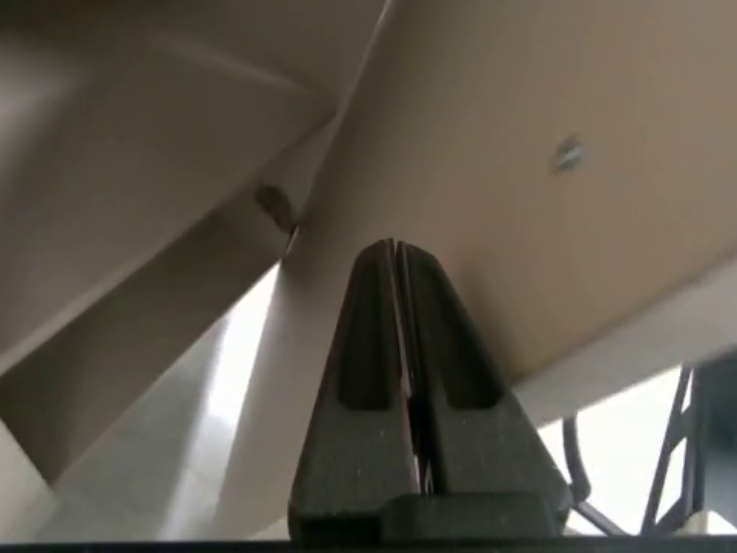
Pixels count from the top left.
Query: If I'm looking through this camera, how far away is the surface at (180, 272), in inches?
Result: About 25.6 in from the camera.
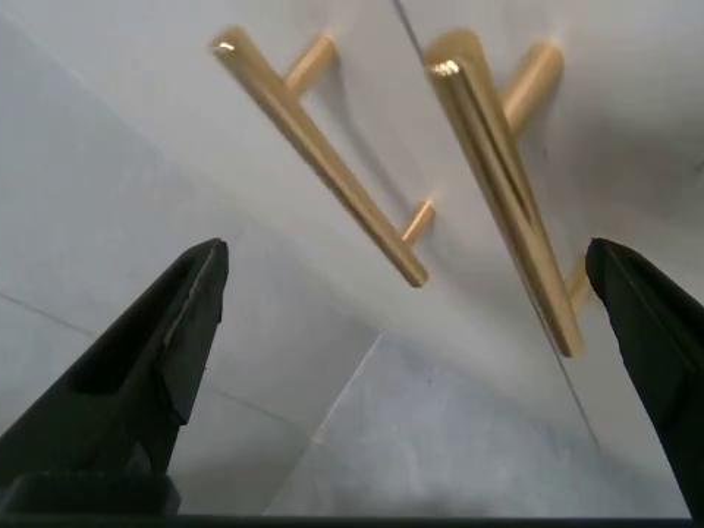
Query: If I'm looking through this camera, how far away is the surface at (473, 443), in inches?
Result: About 28.6 in from the camera.
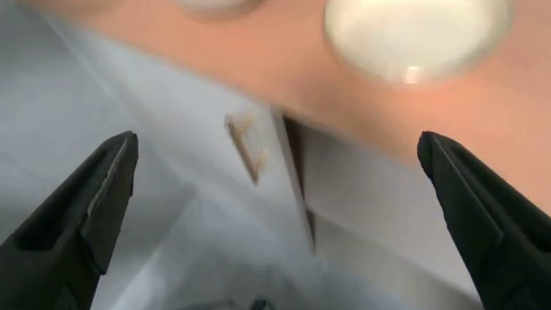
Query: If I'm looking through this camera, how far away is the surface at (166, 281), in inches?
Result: About 40.6 in from the camera.
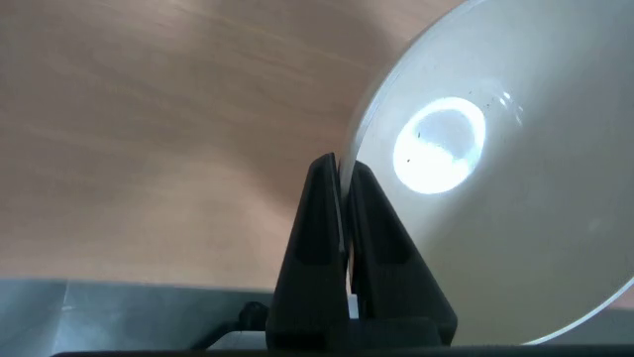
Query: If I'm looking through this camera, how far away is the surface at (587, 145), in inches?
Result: About 6.1 in from the camera.
